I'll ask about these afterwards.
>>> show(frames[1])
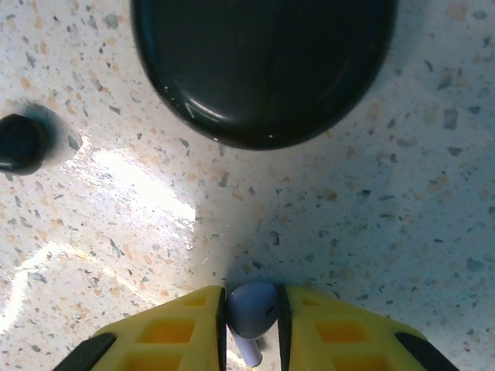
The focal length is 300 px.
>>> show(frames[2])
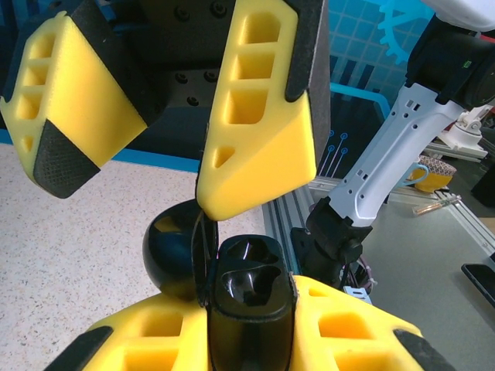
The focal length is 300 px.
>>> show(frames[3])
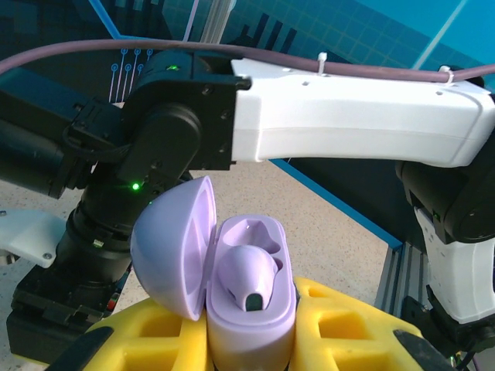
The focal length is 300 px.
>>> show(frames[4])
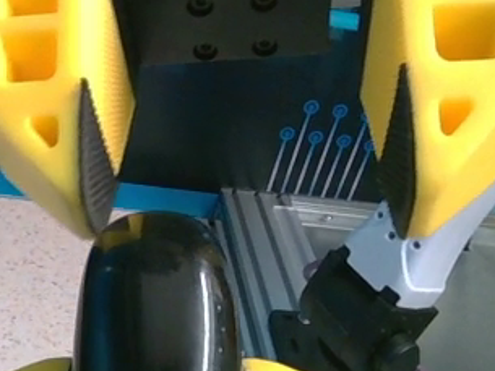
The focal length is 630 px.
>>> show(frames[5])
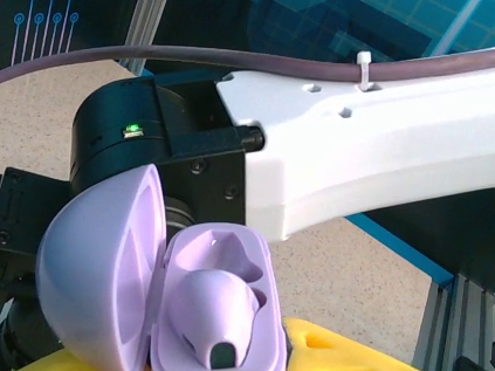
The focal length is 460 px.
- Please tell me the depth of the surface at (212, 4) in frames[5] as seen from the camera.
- Close to 83.3 centimetres.
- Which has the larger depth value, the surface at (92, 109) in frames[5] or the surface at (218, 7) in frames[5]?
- The surface at (218, 7) in frames[5] is deeper.
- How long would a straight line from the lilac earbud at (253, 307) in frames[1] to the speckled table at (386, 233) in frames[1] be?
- They're about 4.2 centimetres apart.
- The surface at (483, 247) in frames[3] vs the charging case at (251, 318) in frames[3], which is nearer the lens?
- Looks like the charging case at (251, 318) in frames[3].
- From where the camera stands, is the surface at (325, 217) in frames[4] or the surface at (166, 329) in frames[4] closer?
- The nearer one is the surface at (166, 329) in frames[4].
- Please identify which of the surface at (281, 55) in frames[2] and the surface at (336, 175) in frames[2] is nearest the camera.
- Pretty sure it's the surface at (281, 55) in frames[2].
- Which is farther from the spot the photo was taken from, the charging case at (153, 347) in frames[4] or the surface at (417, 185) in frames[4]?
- Farther: the surface at (417, 185) in frames[4]
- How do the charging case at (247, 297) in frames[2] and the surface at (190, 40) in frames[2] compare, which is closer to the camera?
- The closer one is the charging case at (247, 297) in frames[2].
